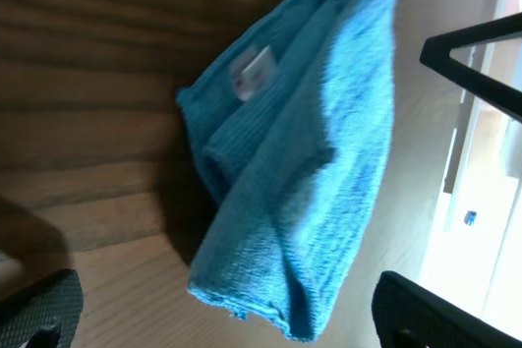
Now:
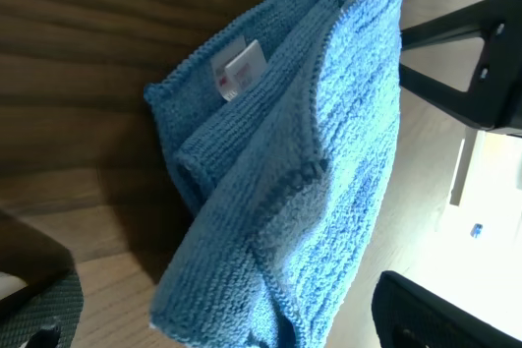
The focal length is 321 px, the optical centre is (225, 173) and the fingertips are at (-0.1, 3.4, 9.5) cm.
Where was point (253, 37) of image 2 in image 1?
[264, 44]
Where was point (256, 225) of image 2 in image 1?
[279, 203]
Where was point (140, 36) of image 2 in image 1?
[172, 49]
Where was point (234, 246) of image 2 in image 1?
[260, 221]
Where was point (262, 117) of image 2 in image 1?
[276, 114]
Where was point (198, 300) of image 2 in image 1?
[233, 265]
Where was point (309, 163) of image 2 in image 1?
[322, 151]
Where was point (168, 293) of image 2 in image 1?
[208, 261]
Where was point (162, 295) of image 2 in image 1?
[202, 263]
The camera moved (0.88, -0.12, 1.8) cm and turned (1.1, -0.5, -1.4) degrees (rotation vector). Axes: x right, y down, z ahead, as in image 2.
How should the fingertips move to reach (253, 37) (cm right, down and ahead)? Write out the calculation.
In image 1: (264, 44)
Lens distortion: small
Without the rotation = (264, 44) rotated by (-1.1, 0.5, 1.4) degrees = (270, 52)
Parallax in x = 270 - 253 = 17 px
Pixels from centre = 270 - 225 = 45 px
Depth = (focal length · move right - pixels from centre · move ahead) / parallax = (321 · 0.88 - 45 · 1.8) / 17 = (282.48 - 81) / 17 = 201.48 / 17 = 11.9 cm
Right of the camera = (x - centre x) · depth / focal length = (253 - 225) · 11.9 / 321 = 1.0 cm
Down from the camera = (y - centre y) · depth / focal length = (37 - 173) · 11.9 / 321 = -5.0 cm
Offset = (right, down, depth) - fingertips = (1.0, -5.0, 11.9) - (-0.1, 3.4, 9.5) = (1.1, -8.4, 2.4) cm
If I closed now, would that point be between the fingertips? no
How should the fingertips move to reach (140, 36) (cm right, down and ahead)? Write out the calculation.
In image 1: (172, 49)
Lens distortion: small
Without the rotation = (172, 49) rotated by (-1.1, 0.5, 1.4) degrees = (178, 55)
Parallax in x = 178 - 140 = 38 px
Pixels from centre = 178 - 225 = -47 px
Depth = (focal length · move right - pixels from centre · move ahead) / parallax = (321 · 0.88 - (-47) · 1.8) / 38 = (282.48 - (-84.6)) / 38 = 367.08 / 38 = 9.7 cm
Right of the camera = (x - centre x) · depth / focal length = (140 - 225) · 9.7 / 321 = -2.6 cm
Down from the camera = (y - centre y) · depth / focal length = (36 - 173) · 9.7 / 321 = -4.1 cm
Offset = (right, down, depth) - fingertips = (-2.6, -4.1, 9.7) - (-0.1, 3.4, 9.5) = (-2.5, -7.5, 0.2) cm
If I closed now, would that point be between the fingertips? no
